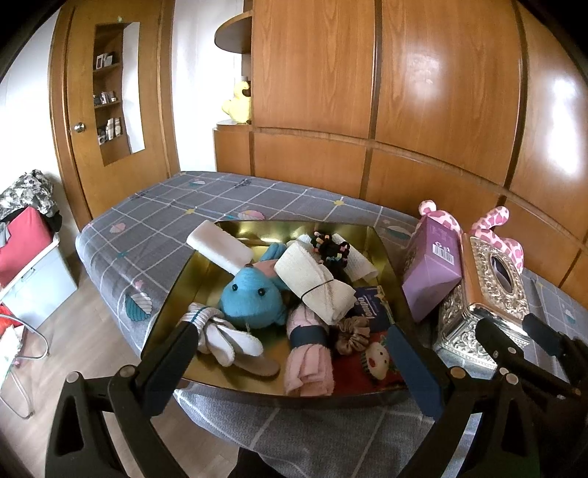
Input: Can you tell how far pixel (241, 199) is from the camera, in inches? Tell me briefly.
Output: Pixel (241, 199) appears at a camera distance of 22.4 in.
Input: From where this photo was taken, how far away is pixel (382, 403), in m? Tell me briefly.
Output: The camera is separated from pixel (382, 403) by 0.182 m.
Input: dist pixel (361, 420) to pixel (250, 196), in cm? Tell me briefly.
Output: Between pixel (361, 420) and pixel (250, 196), the distance is 55.1 cm.
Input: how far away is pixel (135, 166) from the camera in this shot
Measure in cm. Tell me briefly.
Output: The camera sees pixel (135, 166) at a depth of 135.7 cm.
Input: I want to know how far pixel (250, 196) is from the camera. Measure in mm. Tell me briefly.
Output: The estimated depth of pixel (250, 196) from the camera is 582 mm.
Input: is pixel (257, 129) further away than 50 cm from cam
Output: Yes.
